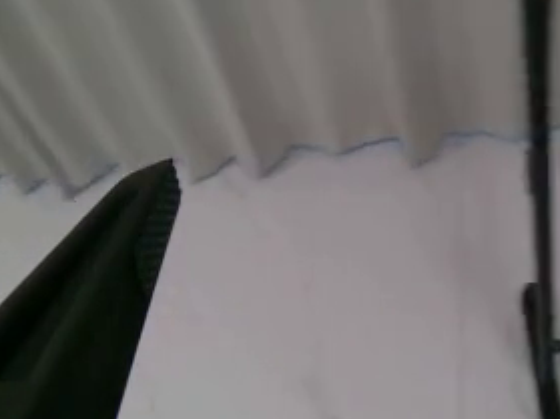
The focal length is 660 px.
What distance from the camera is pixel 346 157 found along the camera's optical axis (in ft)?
5.32

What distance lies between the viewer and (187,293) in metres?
1.44

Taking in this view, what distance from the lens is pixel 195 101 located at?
5.131 feet

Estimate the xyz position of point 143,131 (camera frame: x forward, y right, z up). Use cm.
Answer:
(165.0, -32.2, 19.2)

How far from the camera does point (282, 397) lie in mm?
1196

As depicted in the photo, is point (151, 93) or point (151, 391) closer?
point (151, 391)

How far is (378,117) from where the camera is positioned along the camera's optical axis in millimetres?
1545

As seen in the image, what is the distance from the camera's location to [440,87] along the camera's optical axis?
57.57 inches

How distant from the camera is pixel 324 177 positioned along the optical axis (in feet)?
5.21

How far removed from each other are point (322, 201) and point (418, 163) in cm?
24.5

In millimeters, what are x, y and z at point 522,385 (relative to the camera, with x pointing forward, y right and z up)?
(1065, 414, -301)

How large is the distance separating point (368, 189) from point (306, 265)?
0.25m

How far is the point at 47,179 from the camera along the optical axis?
1.81m

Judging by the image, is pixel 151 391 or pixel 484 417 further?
pixel 151 391

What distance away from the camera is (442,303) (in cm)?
123.0

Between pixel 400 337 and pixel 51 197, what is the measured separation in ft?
3.47

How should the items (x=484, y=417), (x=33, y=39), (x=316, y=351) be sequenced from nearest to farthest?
(x=484, y=417) < (x=316, y=351) < (x=33, y=39)

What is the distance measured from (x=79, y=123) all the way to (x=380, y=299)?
87.3 cm

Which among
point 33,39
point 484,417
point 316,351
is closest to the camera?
point 484,417

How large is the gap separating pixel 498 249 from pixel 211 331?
60.2 cm

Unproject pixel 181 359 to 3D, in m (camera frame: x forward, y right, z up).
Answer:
(1.322, -0.184, -0.294)

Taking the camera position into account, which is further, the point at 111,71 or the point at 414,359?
the point at 111,71

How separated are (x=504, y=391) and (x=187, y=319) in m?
0.66
